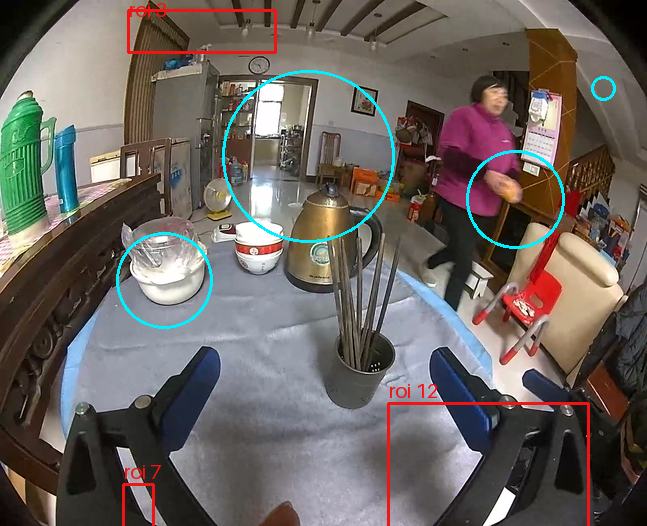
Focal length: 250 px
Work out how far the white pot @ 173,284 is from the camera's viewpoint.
1.4 feet

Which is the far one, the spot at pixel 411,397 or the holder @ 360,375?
the spot at pixel 411,397

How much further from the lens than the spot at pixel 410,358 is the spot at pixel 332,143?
11.9 feet

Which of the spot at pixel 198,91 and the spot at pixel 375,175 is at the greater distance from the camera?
the spot at pixel 375,175

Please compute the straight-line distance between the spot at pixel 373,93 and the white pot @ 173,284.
16.2 feet

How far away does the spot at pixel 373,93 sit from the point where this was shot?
12.0 feet

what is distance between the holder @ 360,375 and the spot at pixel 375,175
14.0 feet

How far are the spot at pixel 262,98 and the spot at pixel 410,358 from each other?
15.9 feet

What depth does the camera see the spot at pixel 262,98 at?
11.8 feet

